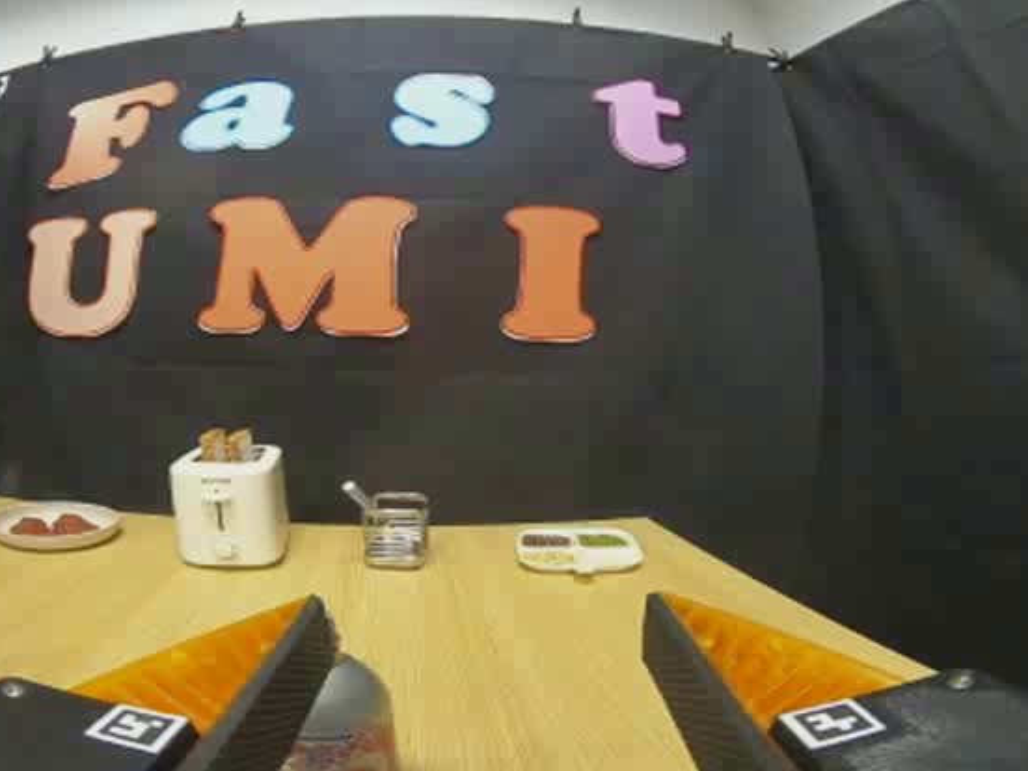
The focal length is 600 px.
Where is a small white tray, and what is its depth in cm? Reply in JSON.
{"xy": [580, 550], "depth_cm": 79.0}
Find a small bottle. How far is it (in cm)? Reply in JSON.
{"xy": [349, 747], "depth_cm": 23.4}
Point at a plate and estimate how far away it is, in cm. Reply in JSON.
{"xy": [54, 526], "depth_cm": 75.4}
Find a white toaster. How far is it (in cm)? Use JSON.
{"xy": [229, 505], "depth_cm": 72.2}
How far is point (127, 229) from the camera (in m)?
0.978
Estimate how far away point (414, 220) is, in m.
1.002
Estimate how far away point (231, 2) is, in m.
1.115
